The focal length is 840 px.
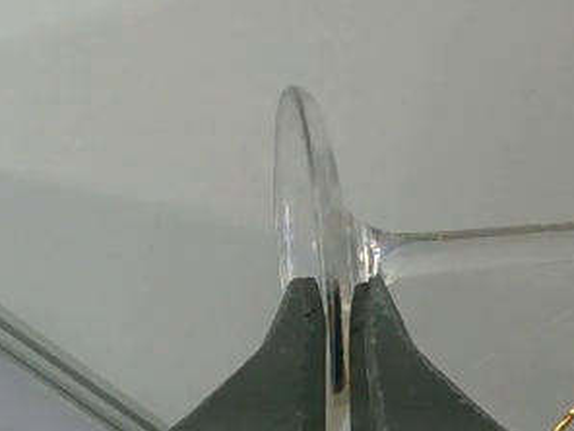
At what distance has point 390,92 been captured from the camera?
1.854 ft

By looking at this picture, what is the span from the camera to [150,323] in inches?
32.92

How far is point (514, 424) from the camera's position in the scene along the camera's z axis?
2.409 ft

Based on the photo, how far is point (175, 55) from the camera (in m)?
0.613

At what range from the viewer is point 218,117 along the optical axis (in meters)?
0.635

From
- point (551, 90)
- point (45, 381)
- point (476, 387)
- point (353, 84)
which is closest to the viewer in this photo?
point (551, 90)

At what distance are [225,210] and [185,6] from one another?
181 millimetres

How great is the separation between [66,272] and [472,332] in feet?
1.299

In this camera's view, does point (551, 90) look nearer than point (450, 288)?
Yes

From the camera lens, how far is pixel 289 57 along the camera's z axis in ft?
1.893

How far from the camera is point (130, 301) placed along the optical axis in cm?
82.3

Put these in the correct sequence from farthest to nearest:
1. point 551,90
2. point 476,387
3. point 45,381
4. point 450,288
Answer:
1. point 45,381
2. point 476,387
3. point 450,288
4. point 551,90

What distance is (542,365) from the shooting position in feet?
2.220

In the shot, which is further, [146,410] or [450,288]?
[146,410]

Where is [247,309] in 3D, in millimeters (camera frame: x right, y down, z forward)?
(-34, 85, 767)

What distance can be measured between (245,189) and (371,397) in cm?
58.5

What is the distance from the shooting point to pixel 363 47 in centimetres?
55.1

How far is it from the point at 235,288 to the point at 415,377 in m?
0.662

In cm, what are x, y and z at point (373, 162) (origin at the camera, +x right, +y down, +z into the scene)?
(6.4, -3.9, 60.8)

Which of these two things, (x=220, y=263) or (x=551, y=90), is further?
(x=220, y=263)

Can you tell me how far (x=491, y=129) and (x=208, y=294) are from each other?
0.329 metres

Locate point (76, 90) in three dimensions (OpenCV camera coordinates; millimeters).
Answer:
(-164, -99, 671)

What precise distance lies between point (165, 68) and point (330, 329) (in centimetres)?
53.0
